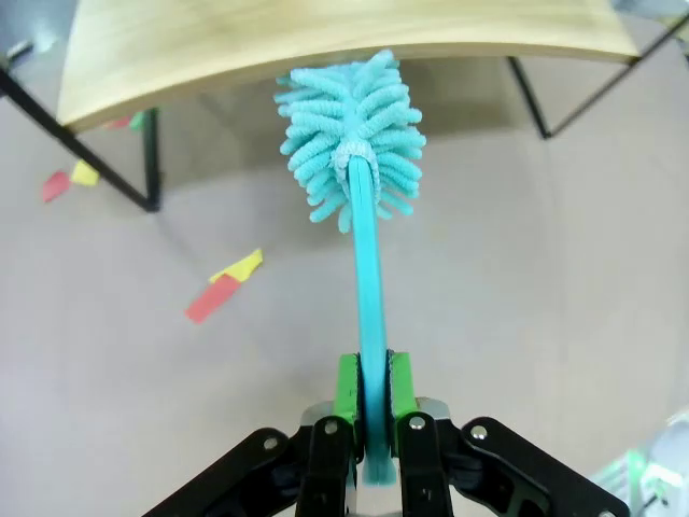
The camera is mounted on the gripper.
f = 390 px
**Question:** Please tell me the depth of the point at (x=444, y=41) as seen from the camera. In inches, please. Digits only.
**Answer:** 7.5

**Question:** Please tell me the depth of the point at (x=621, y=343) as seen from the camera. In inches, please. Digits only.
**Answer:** 13.8

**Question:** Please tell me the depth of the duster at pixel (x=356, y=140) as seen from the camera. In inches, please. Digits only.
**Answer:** 6.3

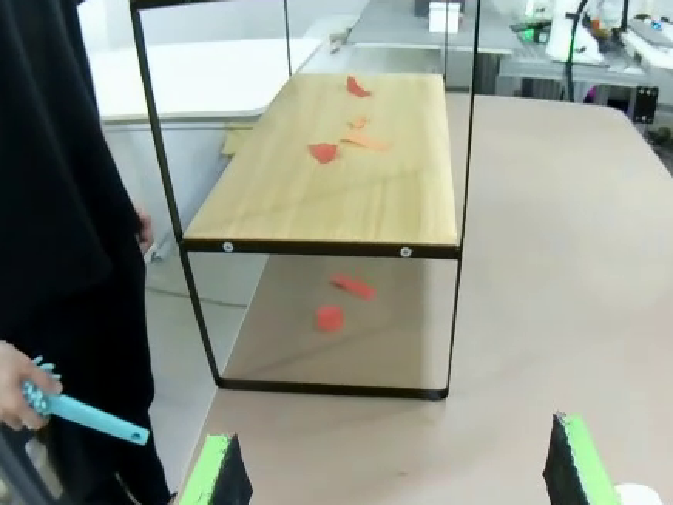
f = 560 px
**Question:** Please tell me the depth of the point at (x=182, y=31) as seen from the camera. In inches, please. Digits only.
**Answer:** 83.5

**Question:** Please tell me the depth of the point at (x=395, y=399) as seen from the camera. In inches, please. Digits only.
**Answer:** 18.7

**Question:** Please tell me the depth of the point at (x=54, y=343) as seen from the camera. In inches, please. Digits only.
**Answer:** 26.6

